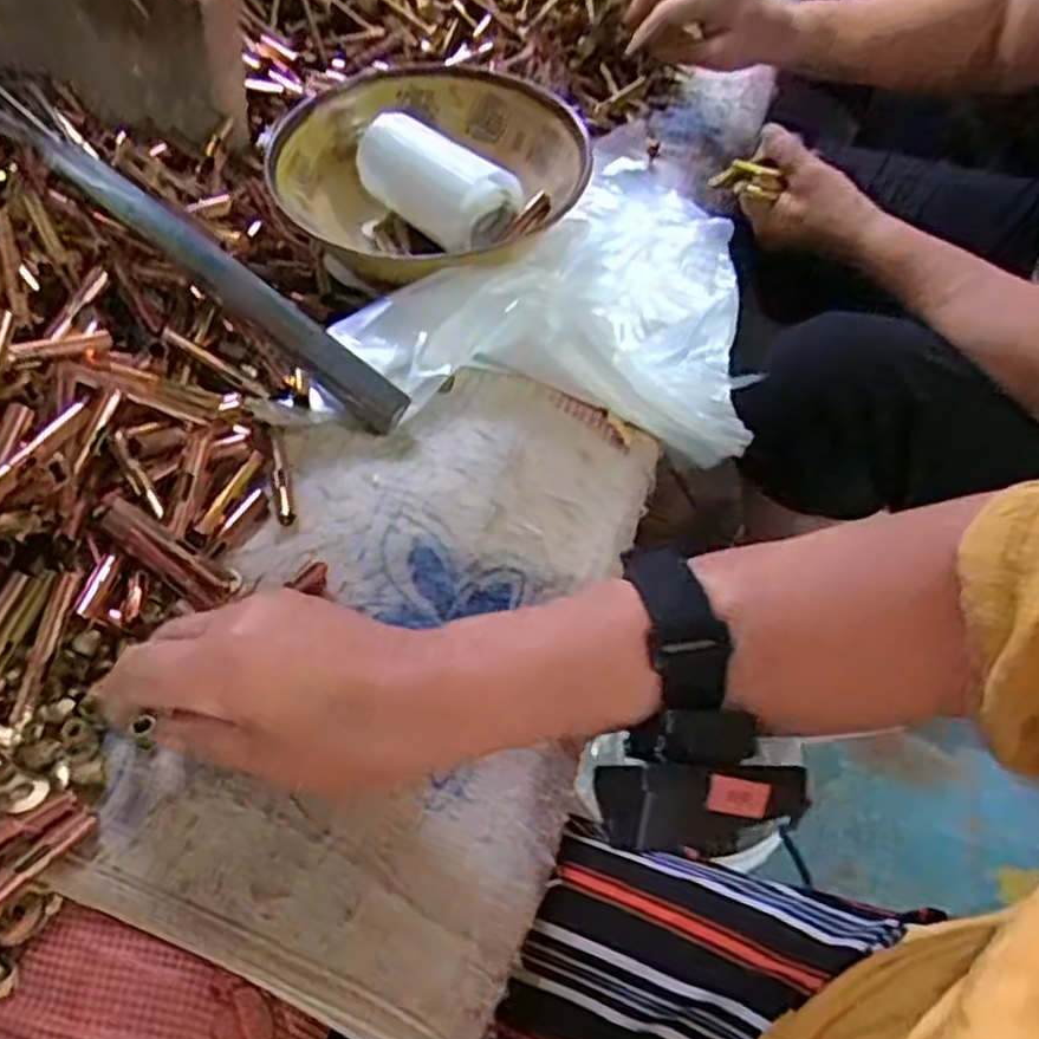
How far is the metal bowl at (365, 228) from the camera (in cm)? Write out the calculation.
Endpoints: (278, 213), (577, 115)
Actual span ≈ 19.6 cm
Span in the image = sqrt((577 - 278)^2 + (213 - 115)^2) = 315 px
Focal length ≈ 870 px
Distance from the camera = focal length * actual span / span in the image = 870 * 19.6 / 315 = 54.1 cm
